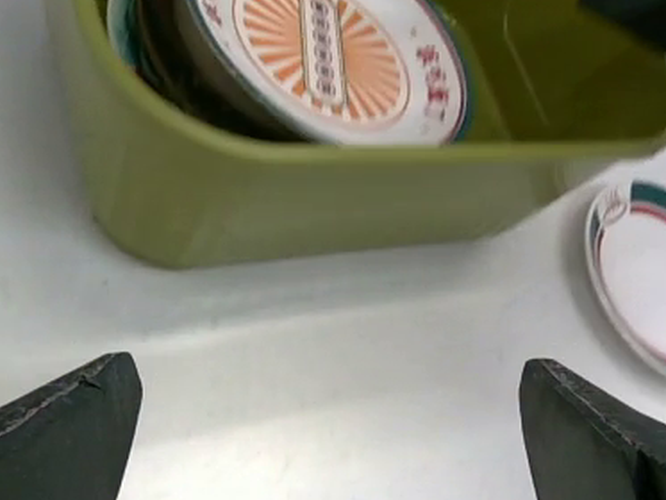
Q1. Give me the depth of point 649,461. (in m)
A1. 0.086 meters.

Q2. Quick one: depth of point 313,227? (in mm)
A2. About 411 millimeters from the camera.

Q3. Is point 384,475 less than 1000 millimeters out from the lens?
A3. yep

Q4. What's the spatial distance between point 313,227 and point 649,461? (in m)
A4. About 0.331 meters, straight-line.

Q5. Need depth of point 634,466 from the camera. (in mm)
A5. Around 86 millimeters.

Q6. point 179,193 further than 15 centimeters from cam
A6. yep

